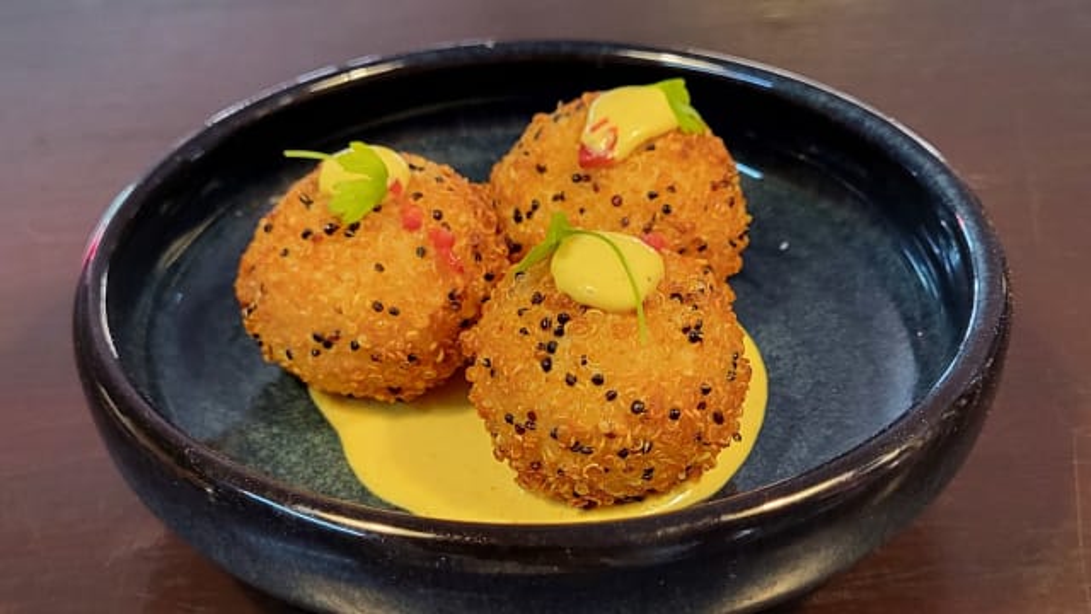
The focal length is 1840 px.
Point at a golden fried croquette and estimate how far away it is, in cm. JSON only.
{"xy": [607, 386], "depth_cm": 33.1}
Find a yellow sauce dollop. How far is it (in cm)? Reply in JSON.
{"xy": [467, 469], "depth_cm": 36.0}
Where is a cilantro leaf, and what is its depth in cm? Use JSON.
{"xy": [352, 179], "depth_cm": 36.7}
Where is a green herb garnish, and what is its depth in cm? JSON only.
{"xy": [556, 243], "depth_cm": 34.5}
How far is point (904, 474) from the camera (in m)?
0.312
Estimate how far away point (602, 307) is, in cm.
33.8
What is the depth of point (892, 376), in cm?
37.3
